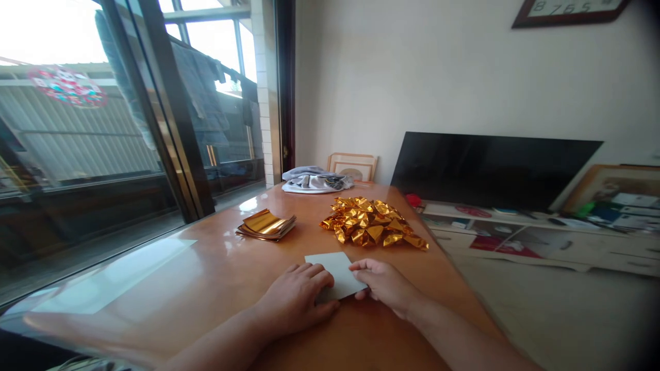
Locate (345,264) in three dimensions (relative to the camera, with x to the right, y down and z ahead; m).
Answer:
(0.032, 0.228, 0.380)

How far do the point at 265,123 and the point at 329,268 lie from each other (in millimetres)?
1550

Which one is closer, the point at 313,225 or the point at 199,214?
the point at 313,225

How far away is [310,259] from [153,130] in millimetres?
871

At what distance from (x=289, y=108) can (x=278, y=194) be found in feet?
3.430

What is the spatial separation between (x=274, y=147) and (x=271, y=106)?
0.413 m

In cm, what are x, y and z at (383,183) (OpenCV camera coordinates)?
(59.9, -10.5, 190.4)

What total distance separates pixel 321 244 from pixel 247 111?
8.565ft

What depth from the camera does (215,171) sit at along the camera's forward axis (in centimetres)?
127.0

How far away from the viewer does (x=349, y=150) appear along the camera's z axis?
1.879 metres

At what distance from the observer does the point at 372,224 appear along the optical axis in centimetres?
51.9

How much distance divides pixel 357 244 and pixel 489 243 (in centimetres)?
164.9

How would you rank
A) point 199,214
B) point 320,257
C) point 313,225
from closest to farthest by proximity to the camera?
1. point 320,257
2. point 313,225
3. point 199,214

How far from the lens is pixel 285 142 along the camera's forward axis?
1.423 m

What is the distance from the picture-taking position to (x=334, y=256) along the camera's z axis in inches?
16.34

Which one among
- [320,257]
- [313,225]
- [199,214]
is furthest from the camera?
[199,214]

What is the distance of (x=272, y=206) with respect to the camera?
1862mm

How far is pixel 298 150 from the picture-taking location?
1.555m

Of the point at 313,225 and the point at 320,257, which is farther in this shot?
the point at 313,225

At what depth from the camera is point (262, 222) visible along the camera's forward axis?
0.539m

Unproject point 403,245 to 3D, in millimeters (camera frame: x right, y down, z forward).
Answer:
(217, 222, 497)

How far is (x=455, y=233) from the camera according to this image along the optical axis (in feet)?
4.664
